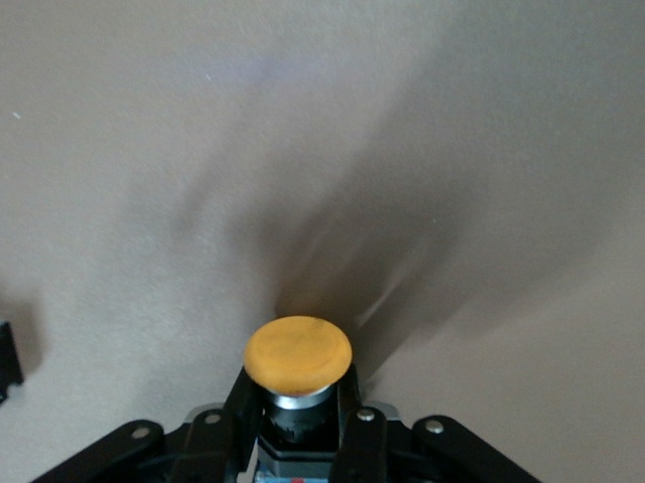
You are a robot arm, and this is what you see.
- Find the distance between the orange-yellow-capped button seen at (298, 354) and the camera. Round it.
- That's 14 centimetres.
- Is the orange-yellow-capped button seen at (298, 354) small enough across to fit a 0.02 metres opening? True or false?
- False.
